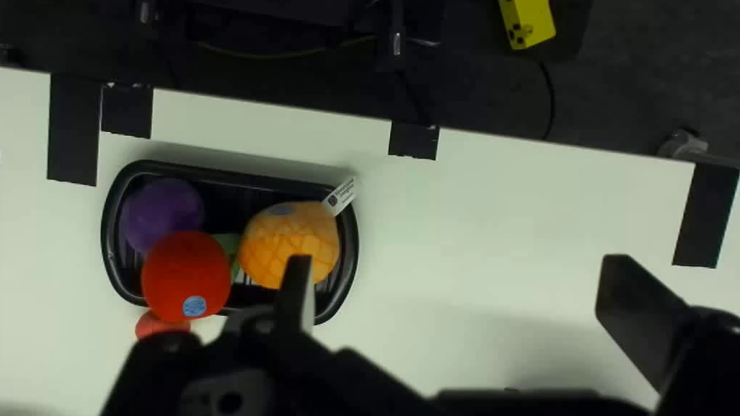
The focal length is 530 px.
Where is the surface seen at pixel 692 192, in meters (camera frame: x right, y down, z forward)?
(0.341, -0.017, 0.575)

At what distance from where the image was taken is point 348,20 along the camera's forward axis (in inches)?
20.05

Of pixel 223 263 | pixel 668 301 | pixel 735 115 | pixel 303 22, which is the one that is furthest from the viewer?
pixel 735 115

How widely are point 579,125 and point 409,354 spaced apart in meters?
0.981

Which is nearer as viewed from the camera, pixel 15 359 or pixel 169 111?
pixel 169 111

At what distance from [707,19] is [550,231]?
1.087m

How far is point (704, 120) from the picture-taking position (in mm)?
1378

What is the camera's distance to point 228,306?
1.812 feet

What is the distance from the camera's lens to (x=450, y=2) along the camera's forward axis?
20.10 inches

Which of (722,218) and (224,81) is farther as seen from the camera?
(224,81)

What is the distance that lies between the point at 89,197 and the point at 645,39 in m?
1.306

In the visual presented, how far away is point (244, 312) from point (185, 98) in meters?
0.225

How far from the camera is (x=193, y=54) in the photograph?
4.153 feet

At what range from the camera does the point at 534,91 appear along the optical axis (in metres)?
1.334

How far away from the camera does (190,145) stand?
0.531 metres

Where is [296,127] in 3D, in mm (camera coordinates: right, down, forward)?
(-74, -82, 533)

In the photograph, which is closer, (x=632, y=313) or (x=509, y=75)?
(x=632, y=313)

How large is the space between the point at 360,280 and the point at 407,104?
2.706 feet

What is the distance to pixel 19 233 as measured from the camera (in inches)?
21.35

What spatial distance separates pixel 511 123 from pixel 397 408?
1.335m

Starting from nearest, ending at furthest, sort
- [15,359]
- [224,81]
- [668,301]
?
[668,301]
[15,359]
[224,81]

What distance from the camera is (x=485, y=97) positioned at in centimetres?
133.1

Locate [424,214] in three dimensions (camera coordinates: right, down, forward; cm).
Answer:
(5.7, 0.7, 56.3)
